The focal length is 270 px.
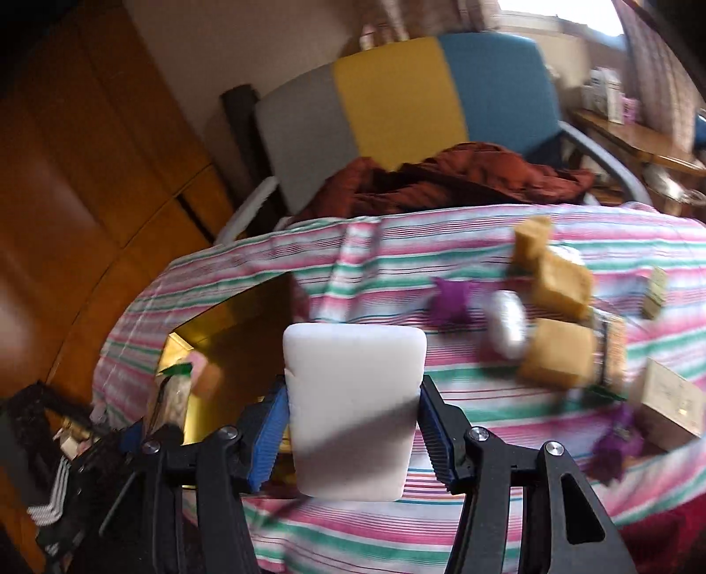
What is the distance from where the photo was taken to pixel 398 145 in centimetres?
80.9

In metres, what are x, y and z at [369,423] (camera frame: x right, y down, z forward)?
(0.008, 0.048, 0.108)

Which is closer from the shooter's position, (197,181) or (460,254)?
(460,254)

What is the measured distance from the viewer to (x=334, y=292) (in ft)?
1.282

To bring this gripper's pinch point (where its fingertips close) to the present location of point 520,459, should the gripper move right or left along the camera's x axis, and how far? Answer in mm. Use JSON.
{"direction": "right", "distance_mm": 51}

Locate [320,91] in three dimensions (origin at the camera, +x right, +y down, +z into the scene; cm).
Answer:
(-11.1, -77.3, 73.3)

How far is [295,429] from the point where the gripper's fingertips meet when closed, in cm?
3.6

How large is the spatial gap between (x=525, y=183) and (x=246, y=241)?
2.171 feet

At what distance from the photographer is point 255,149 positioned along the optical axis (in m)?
1.008

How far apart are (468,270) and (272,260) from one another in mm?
364

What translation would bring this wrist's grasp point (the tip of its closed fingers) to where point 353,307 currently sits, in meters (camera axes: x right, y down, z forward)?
(0.001, -0.039, 0.236)

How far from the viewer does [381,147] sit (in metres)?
0.830

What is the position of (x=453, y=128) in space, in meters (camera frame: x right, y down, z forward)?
(0.339, -0.599, 0.710)

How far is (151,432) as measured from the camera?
15.4cm

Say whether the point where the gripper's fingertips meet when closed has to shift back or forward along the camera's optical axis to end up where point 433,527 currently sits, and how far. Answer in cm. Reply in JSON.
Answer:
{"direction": "forward", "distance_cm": 3.8}

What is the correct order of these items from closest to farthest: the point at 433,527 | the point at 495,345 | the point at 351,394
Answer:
the point at 351,394
the point at 433,527
the point at 495,345

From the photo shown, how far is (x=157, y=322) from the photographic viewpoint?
58.3 centimetres

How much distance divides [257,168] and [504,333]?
47.58 inches

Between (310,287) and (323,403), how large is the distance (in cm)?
32.1

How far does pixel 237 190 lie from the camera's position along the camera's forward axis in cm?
137.7

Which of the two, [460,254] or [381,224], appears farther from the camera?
[381,224]

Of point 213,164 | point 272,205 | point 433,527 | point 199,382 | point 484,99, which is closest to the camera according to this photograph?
point 433,527

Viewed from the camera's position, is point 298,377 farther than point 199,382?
No

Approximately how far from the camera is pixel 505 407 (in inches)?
8.48

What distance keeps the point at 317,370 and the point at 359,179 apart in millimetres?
590

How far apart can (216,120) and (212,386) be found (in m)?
1.397

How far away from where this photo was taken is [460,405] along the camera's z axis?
23.2cm
